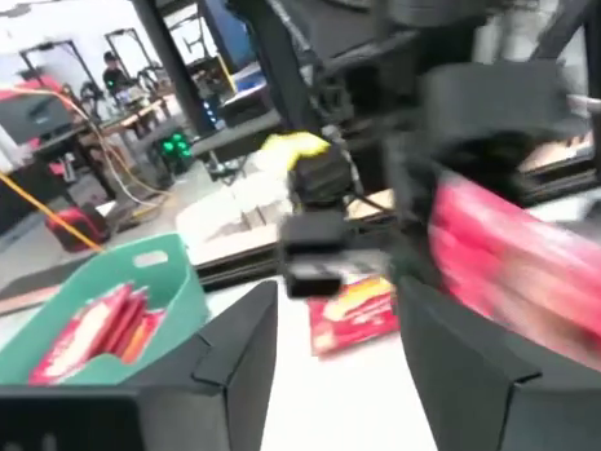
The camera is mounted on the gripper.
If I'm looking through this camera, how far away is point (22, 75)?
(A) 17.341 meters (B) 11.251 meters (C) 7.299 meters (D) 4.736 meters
D
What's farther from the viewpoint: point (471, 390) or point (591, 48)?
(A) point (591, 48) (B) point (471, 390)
A
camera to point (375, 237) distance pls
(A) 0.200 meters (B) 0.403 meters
A
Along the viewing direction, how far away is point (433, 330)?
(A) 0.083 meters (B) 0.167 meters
A
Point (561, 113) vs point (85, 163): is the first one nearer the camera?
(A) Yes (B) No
A
